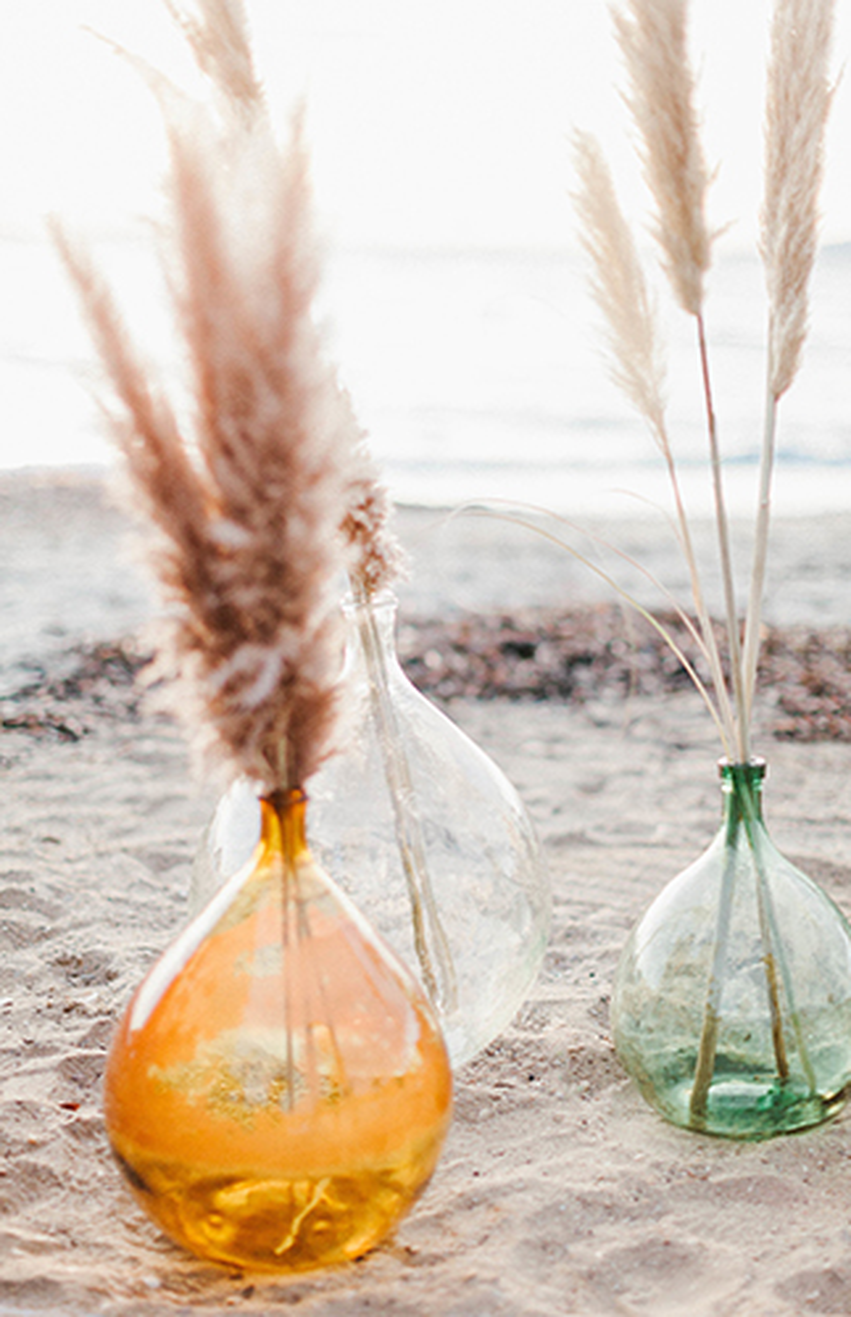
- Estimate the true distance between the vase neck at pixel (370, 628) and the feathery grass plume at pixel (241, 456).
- 1.9 ft
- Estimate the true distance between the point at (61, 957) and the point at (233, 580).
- 4.4 ft
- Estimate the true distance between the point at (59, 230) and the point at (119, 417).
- 0.5 ft
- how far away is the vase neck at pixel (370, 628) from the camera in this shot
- 7.4 ft
